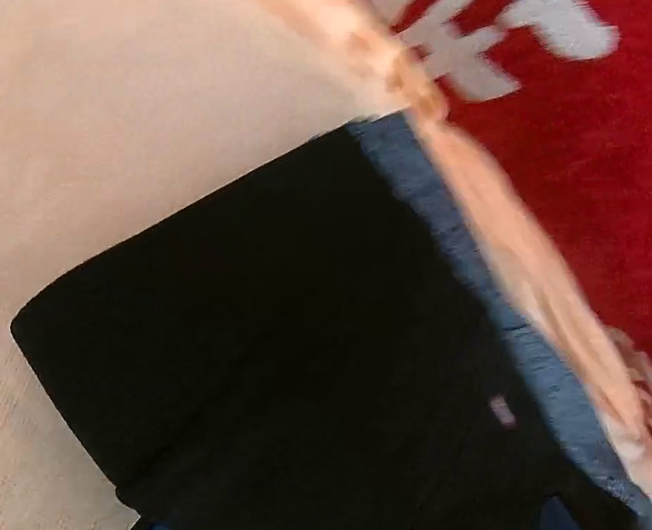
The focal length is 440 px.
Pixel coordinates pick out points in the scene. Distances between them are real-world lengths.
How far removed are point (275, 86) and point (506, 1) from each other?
0.109 metres

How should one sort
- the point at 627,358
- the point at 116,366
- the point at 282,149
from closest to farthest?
the point at 116,366 → the point at 282,149 → the point at 627,358

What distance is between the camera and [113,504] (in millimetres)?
107

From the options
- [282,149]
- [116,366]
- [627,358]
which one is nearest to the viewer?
[116,366]

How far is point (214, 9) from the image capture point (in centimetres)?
16.7

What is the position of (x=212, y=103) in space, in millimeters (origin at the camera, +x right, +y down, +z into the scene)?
(-43, -63, 159)

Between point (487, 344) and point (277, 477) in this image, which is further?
point (487, 344)

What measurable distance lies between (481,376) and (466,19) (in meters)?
0.166

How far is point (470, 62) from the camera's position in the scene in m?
0.194

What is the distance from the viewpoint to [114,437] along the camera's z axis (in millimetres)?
108

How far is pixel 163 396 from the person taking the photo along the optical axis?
0.119 metres

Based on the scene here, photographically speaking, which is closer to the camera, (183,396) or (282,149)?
(183,396)

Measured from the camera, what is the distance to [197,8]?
6.41 inches

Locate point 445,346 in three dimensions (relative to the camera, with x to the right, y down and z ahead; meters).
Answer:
(0.049, 0.033, 0.176)

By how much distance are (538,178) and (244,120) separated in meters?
0.148

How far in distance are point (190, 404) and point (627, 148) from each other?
21.4 cm

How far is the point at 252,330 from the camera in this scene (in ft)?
0.459

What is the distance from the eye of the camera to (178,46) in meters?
0.156

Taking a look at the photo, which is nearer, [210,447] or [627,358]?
[210,447]

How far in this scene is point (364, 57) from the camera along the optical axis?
20.2 cm

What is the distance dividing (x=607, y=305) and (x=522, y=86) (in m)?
0.138

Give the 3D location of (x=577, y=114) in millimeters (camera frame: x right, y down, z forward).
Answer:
(114, -78, 179)

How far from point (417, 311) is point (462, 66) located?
0.408 feet
